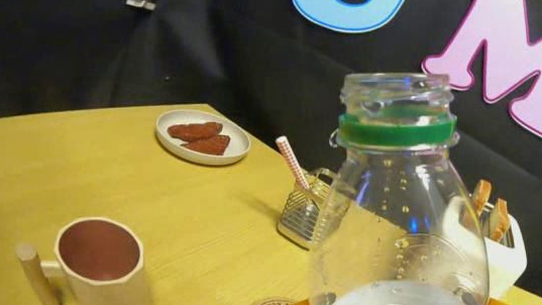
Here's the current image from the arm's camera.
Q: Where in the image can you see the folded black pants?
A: I don't see the folded black pants anywhere in the frame.
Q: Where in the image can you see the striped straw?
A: (292, 162)
